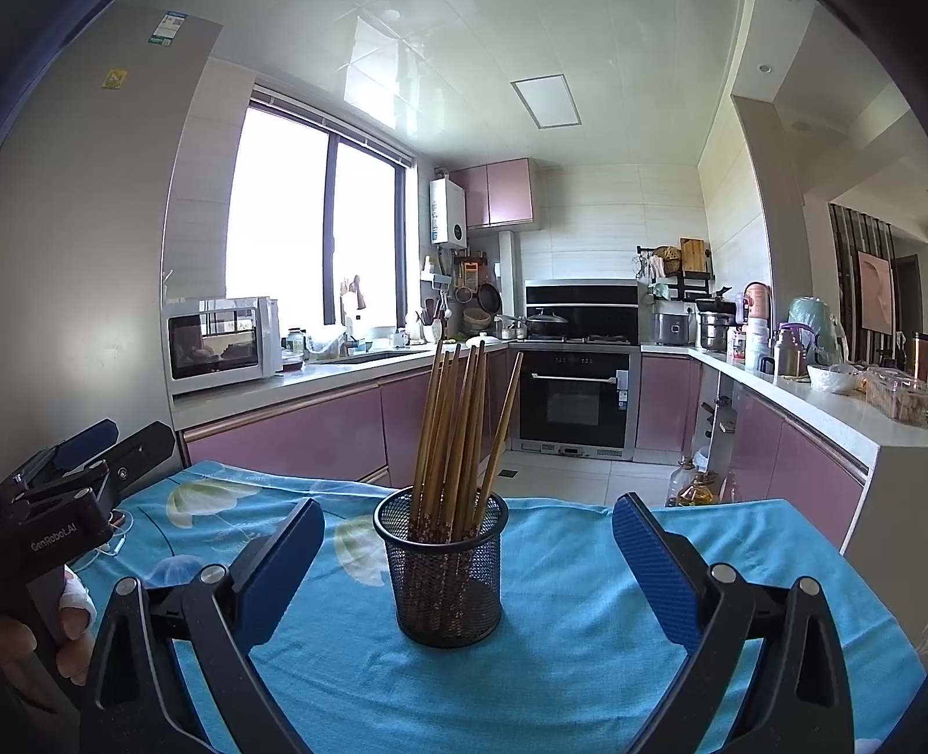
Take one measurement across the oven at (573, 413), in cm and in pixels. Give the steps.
Physical span ≈ 77.9 cm
Opposite edges: (572, 455), (577, 343)
Span in the image = √((577 - 572)² + (455 - 343)²) = 112 px
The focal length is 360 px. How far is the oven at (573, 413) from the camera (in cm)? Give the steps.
Distance = focal length × physical span / span in the image = 360 × 77.9 / 112 = 250.4 cm
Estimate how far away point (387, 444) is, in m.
1.313
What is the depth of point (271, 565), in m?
0.073
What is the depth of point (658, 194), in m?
2.211
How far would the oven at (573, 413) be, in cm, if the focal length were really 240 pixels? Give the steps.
Distance = focal length × physical span / span in the image = 240 × 77.9 / 112 = 166.9 cm
